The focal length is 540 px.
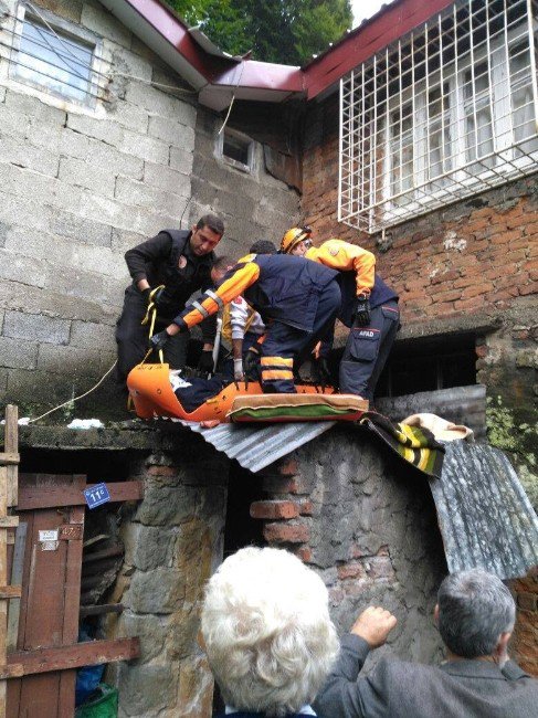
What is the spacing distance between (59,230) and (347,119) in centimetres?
337

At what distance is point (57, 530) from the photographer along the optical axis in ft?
12.0

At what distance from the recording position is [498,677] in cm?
171

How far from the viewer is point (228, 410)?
362cm

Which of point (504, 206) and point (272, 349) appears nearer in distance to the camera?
point (272, 349)

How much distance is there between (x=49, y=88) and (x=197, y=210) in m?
1.72

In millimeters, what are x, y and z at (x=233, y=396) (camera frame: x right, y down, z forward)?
(-239, 250, 3682)

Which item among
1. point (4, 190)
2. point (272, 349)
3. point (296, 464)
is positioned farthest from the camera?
point (4, 190)

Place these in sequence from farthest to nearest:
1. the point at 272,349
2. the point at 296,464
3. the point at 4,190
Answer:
the point at 4,190 → the point at 272,349 → the point at 296,464

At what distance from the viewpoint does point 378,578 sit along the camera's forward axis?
10.8 ft

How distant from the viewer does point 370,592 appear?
3197mm

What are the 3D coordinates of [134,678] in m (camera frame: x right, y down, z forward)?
(-0.93, 2.20, 3.74)

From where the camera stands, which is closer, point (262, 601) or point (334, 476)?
point (262, 601)

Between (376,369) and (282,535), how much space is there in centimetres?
196

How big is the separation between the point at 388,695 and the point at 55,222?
442 cm

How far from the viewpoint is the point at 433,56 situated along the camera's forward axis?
5.07 metres

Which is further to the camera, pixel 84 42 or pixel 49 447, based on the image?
pixel 84 42

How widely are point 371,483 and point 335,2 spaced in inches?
444

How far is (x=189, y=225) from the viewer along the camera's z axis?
223 inches

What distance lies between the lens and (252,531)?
15.2 ft

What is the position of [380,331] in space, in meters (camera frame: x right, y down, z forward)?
(0.90, -0.22, 4.38)

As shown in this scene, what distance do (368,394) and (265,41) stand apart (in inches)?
351

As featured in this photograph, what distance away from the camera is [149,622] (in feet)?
12.6
